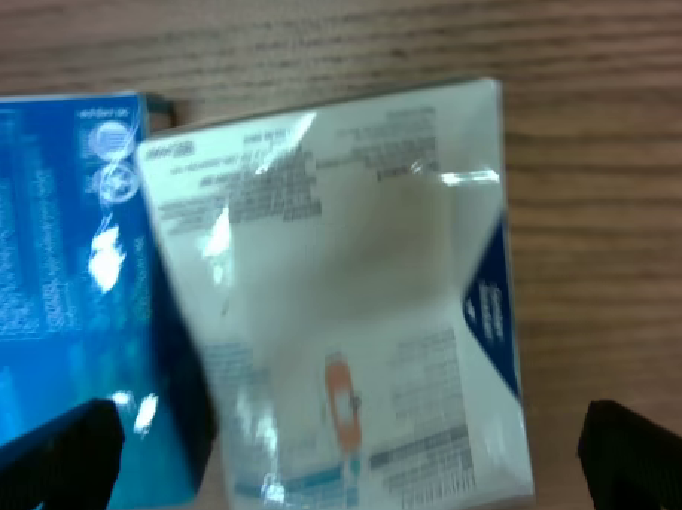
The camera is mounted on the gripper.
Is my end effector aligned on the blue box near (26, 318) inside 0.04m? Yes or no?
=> No.
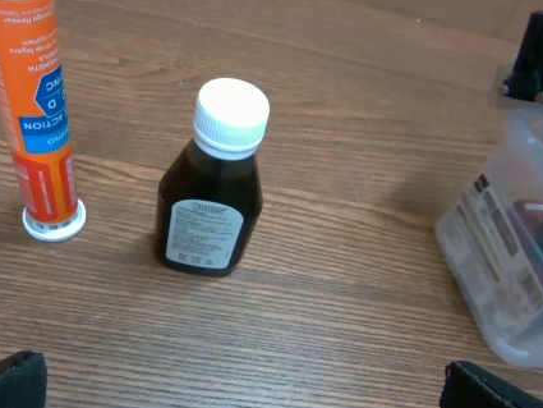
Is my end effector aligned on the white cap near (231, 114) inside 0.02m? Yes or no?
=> No.
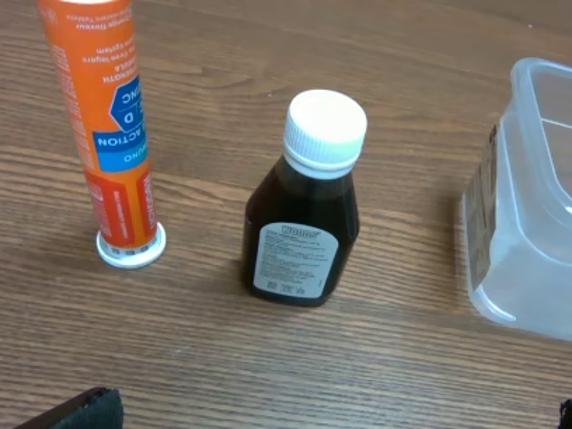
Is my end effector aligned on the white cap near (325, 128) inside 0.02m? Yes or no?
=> No.
